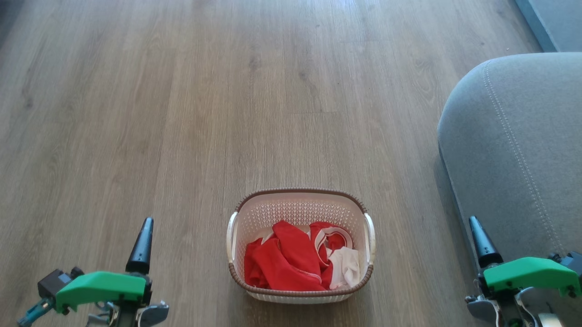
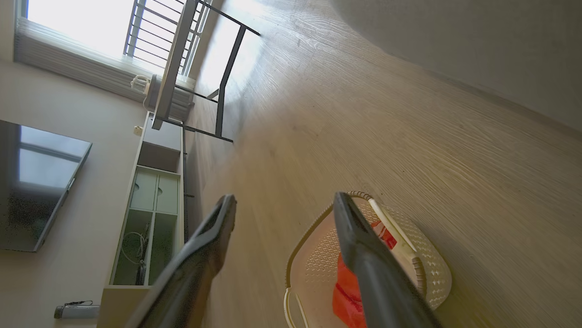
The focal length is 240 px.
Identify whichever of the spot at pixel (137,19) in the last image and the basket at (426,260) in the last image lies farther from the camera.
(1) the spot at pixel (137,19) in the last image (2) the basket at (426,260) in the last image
1
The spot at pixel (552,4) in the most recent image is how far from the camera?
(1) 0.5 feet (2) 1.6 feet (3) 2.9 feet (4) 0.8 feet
1
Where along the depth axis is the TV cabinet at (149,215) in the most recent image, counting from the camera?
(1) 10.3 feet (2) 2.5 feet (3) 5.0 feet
3
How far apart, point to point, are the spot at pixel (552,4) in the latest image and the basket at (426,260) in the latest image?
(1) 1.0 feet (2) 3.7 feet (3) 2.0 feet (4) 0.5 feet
1
